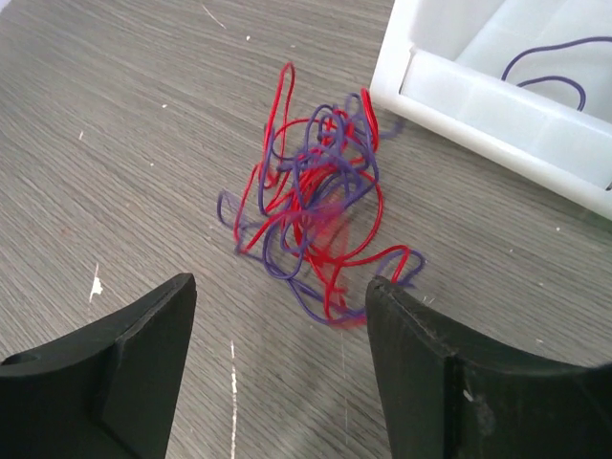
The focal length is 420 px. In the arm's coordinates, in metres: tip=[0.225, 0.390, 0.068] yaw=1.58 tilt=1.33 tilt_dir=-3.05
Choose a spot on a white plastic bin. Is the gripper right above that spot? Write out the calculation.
White plastic bin: at (610, 153)
Going straight down, the gripper lands at: (315, 318)
Gap right in the image ≈ 0.117 m
Gap up in the image ≈ 0.038 m
Image right, in the arm's axes = (cos(yaw), sin(yaw)) = (cos(1.58), sin(1.58)) = (-0.009, 1.000)
Image up, in the arm's axes = (-sin(yaw), cos(yaw)) = (-1.000, -0.009)
Move = gap right × image right + gap up × image up = 0.117 × (-0.009, 1.000) + 0.038 × (-1.000, -0.009) = (-0.039, 0.117) m
Target = tip + move = (0.225, 0.390) + (-0.039, 0.117) = (0.186, 0.507) m
Distance to move = √((-0.039)² + 0.117²) = 0.123 m
Lined up (within 0.02 m)? 0.123 ≥ 0.02, so no
